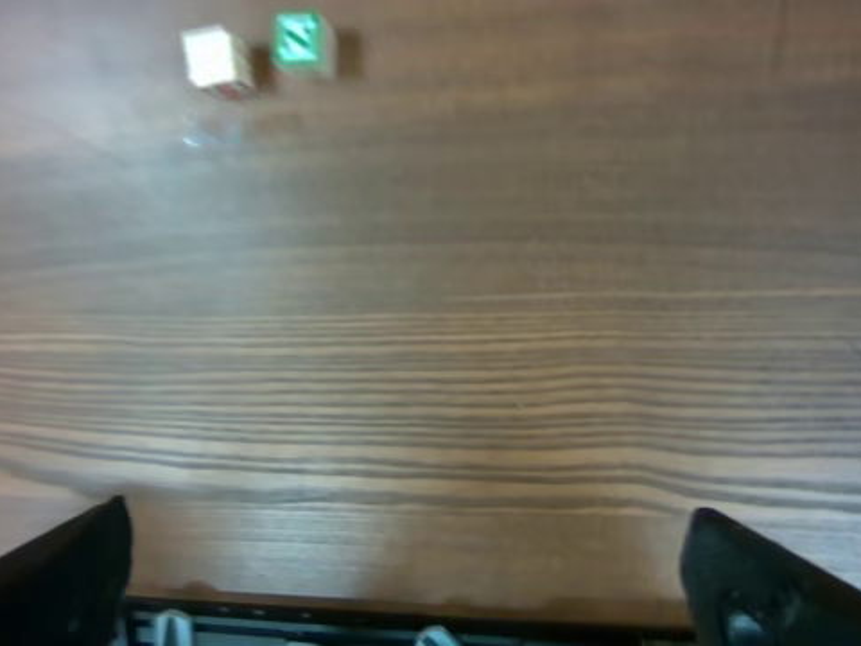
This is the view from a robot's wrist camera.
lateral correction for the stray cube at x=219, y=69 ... left 120 mm
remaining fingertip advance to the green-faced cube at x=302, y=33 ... 320 mm
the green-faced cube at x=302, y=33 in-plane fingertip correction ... left 66 mm and up 85 mm
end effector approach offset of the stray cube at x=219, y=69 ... 324 mm
